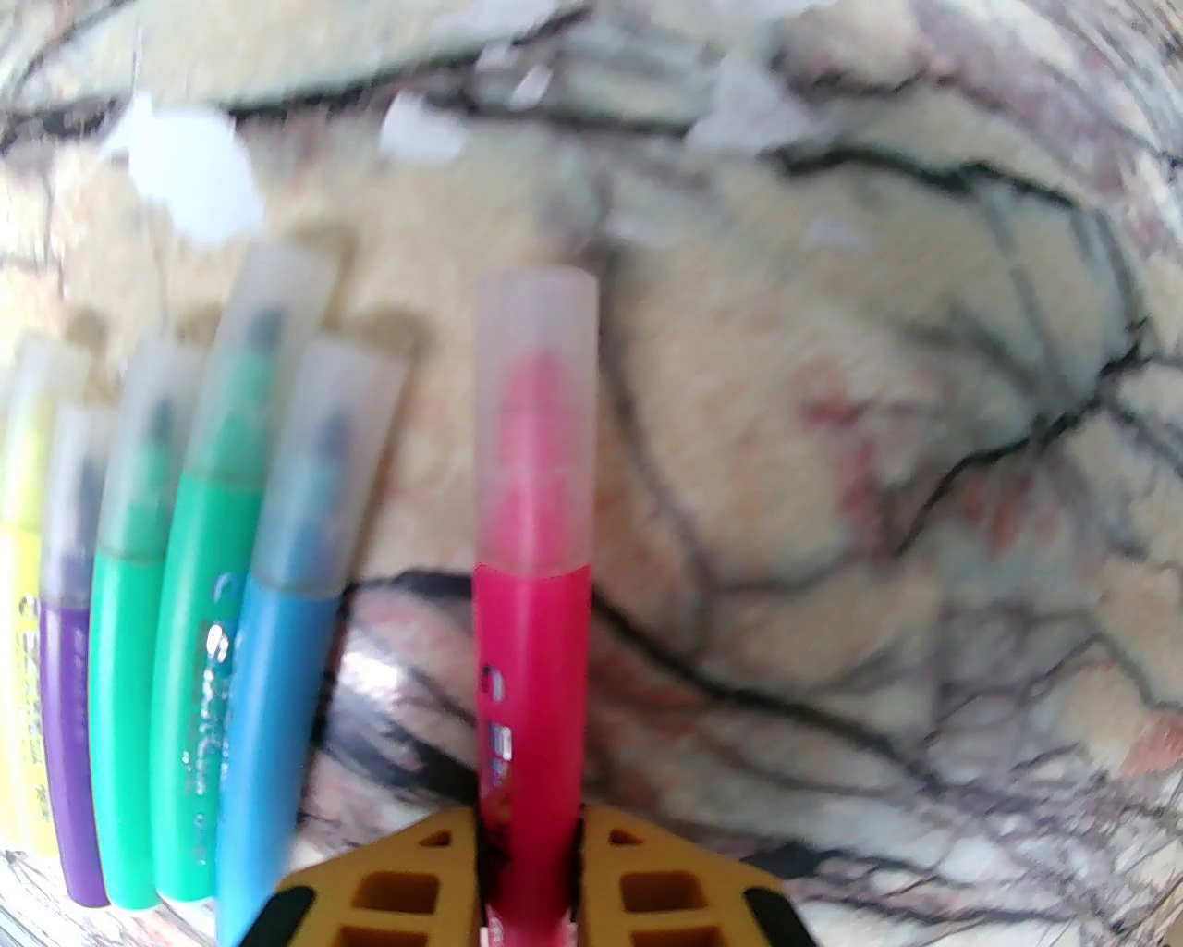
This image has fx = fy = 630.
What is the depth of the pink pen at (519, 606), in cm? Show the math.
Actual size ≈ 1.4 cm
Edges: (474, 606), (589, 607)
Apparent size = √((589 − 474)² + (607 − 606)²) = 115 px
Distance from the camera = focal length × actual size ÷ apparent size = 630 × 1.4 ÷ 115 = 7.7 cm
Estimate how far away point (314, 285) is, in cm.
8.5
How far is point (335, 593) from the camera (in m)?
0.09
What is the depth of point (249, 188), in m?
0.09
